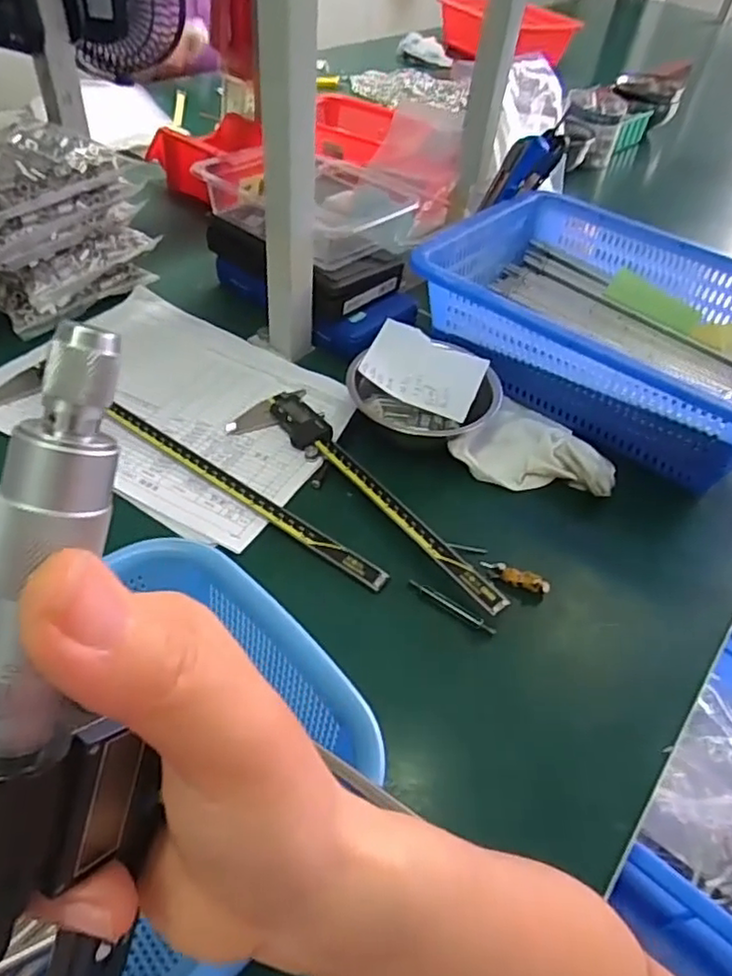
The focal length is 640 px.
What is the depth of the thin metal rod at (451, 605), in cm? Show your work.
Endpoints: (409, 581), (495, 633)
True size ≈ 7.0 cm
Size in pixels = √((495 - 409)² + (633 - 581)²) = 100 px
Distance = focal length × true size / size in pixels = 640 × 7.0 / 100 = 44.8 cm
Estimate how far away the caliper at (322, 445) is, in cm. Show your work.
Endpoints: (239, 416), (509, 603)
True size ≈ 25.9 cm
Size in pixels = √((509 - 239)² + (603 - 416)²) = 328 px
Distance = focal length × true size / size in pixels = 640 × 25.9 / 328 = 50.5 cm
